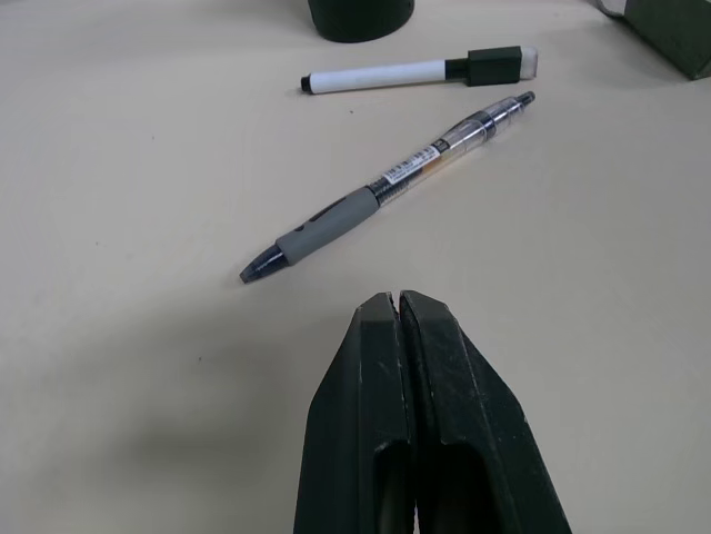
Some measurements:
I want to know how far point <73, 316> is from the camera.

15.0 cm

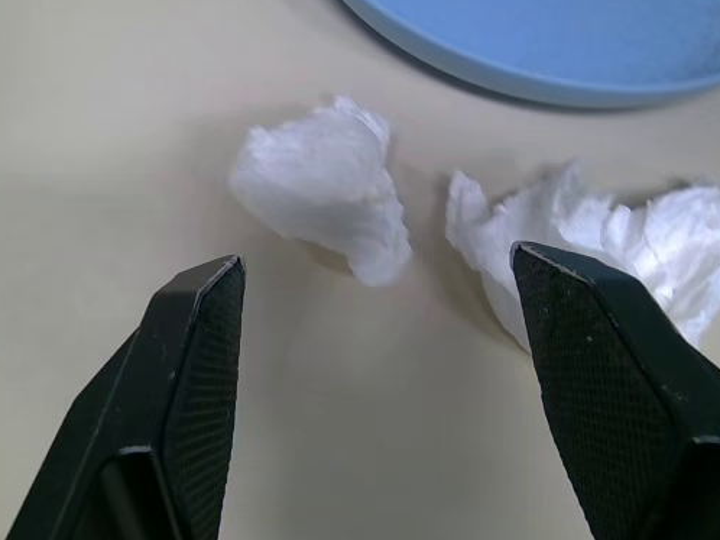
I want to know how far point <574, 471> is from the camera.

8.2 cm

